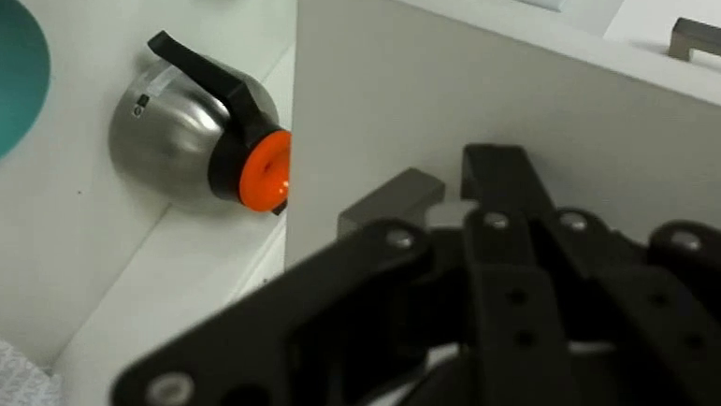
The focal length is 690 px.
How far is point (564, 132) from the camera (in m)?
0.158
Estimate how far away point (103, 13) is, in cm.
68.4
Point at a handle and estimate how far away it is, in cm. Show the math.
Location: (215, 79)
Edge pixels: (165, 32), (266, 136)
Apparent size = √((266 - 165)² + (136 - 32)²) = 145 px
Physical size ≈ 14.6 cm
Depth = focal length × physical size / apparent size = 690 × 14.6 / 145 = 69.5 cm
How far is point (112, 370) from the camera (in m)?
0.788
